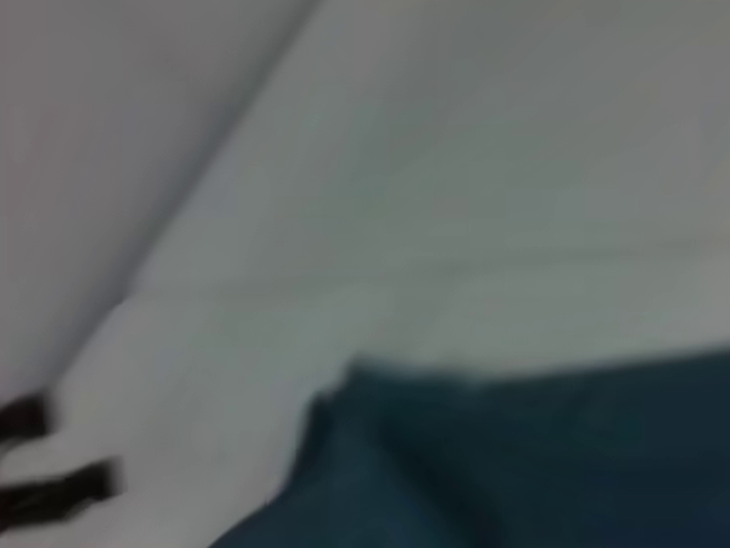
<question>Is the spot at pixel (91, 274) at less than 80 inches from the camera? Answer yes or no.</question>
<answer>Yes.</answer>
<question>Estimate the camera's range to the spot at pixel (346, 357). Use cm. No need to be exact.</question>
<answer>62 centimetres.</answer>
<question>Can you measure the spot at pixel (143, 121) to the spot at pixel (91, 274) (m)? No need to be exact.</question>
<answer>0.15 metres.</answer>
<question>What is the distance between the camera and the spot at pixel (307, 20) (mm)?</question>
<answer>1080 millimetres.</answer>
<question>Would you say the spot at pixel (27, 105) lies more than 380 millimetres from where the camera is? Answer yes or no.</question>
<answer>Yes.</answer>
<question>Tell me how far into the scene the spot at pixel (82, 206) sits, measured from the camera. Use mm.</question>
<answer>954 millimetres.</answer>
